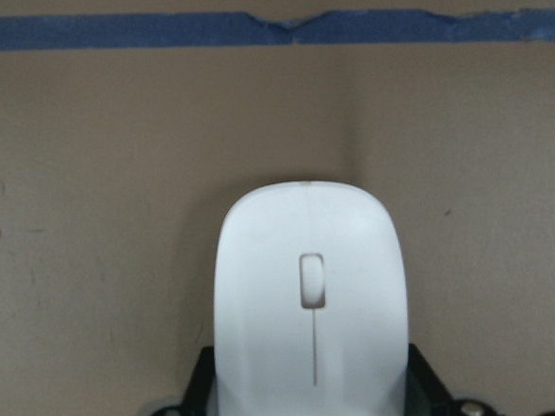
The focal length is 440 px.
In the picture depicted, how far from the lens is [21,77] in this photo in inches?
5.29

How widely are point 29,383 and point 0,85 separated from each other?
100mm

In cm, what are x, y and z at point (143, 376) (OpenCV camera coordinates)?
(-4.7, 5.9, 15.3)

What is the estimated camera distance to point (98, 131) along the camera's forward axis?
138 millimetres

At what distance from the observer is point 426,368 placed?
13.4cm

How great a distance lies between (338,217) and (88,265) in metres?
0.083

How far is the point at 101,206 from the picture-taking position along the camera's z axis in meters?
0.142

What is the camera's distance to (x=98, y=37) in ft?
0.439

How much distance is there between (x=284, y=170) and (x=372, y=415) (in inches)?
3.17

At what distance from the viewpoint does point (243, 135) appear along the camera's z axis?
141 millimetres

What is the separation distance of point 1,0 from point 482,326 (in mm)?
188

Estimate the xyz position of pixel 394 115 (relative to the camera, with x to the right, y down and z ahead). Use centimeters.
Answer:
(3.8, -3.0, 14.3)

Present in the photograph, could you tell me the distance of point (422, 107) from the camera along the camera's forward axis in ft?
0.468

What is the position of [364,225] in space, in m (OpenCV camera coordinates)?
(0.027, 0.005, 0.136)

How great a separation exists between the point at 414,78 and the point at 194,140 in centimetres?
7.3

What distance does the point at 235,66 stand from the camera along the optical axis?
0.451ft

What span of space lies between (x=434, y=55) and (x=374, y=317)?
84mm

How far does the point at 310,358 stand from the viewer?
5.25 inches
